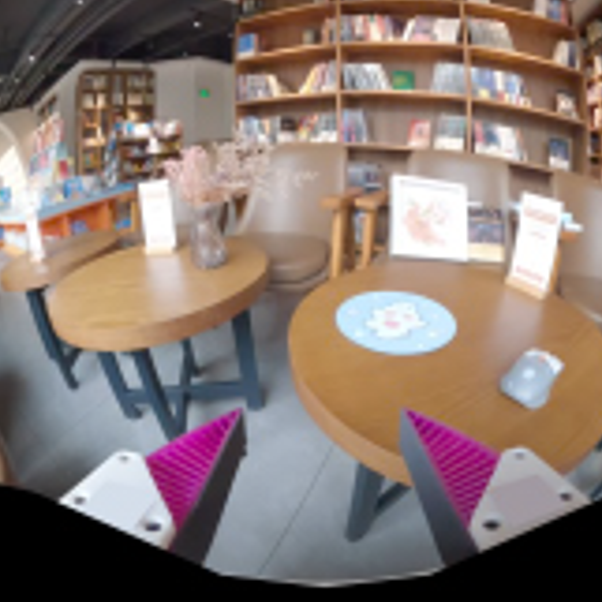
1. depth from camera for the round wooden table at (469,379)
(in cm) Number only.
38.7
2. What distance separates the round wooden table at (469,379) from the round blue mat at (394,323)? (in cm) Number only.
16.7
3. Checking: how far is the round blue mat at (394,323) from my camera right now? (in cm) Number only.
52.2
